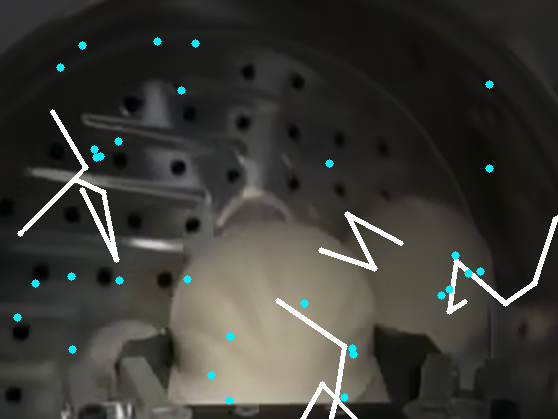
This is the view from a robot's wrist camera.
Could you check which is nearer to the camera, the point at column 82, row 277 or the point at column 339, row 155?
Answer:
The point at column 82, row 277.
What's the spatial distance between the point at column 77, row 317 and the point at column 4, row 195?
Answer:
5.4 centimetres.
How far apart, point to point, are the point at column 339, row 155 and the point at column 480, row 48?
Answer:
8.3 centimetres.
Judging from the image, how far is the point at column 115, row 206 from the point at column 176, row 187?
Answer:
2.7 centimetres.
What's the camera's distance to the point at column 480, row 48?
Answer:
23.8 centimetres.
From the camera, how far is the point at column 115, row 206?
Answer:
24.6 centimetres.
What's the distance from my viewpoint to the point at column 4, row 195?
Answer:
22.6 centimetres.
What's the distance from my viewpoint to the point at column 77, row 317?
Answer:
23.9 centimetres.
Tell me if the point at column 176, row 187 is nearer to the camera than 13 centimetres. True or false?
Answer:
False.
